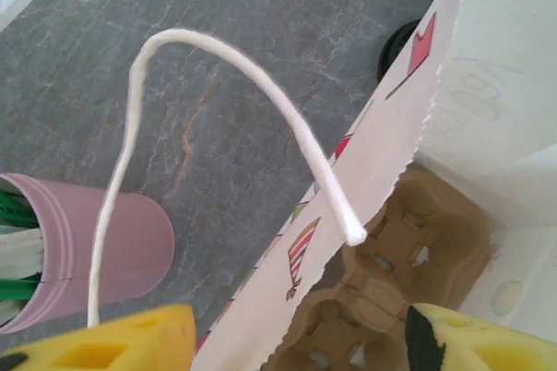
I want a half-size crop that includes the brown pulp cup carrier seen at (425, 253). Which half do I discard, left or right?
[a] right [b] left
[b]
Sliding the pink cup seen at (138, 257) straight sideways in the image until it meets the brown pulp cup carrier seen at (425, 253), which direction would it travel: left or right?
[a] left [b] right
[b]
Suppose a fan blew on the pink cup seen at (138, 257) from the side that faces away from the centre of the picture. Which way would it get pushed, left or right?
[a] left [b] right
[b]
